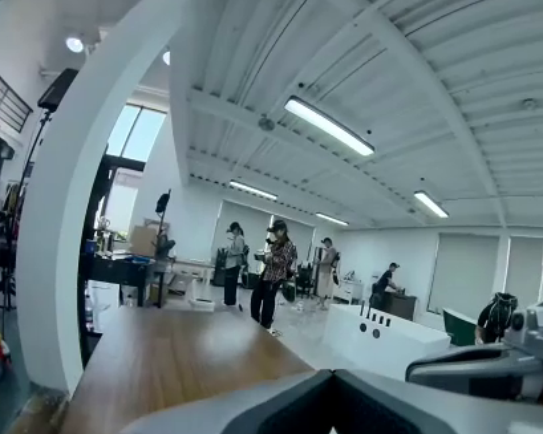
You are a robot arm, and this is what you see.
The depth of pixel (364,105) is 2.058m.
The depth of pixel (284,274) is 2.565m.
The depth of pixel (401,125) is 2.084m.
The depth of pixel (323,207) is 4.981m.
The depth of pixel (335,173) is 3.748m.
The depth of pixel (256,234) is 5.616m.
